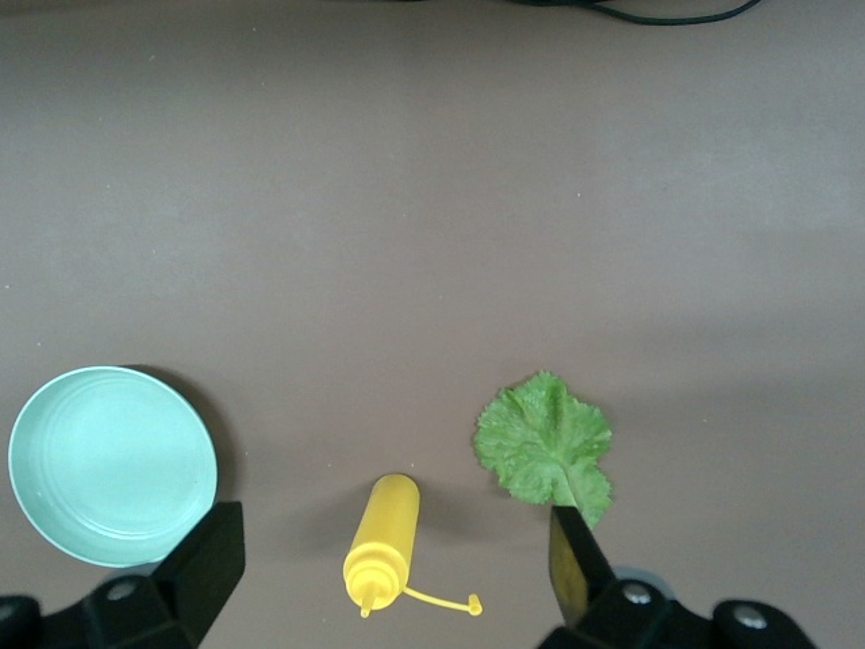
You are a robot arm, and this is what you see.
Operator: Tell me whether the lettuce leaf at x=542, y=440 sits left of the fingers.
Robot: No.
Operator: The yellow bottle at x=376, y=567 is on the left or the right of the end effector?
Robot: Measured against the claw, the yellow bottle at x=376, y=567 lies left.
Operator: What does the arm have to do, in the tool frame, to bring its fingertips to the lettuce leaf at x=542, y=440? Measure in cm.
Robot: In the end effector's own frame, reaching the lettuce leaf at x=542, y=440 takes a move of 11.4 cm right, 8.4 cm down and 31.8 cm forward.
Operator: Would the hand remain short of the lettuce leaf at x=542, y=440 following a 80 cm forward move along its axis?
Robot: No.
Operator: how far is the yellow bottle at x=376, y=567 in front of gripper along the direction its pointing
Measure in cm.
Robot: Moving straight along its axis, the tool tip reaches the level of the yellow bottle at x=376, y=567 after 18.6 cm.
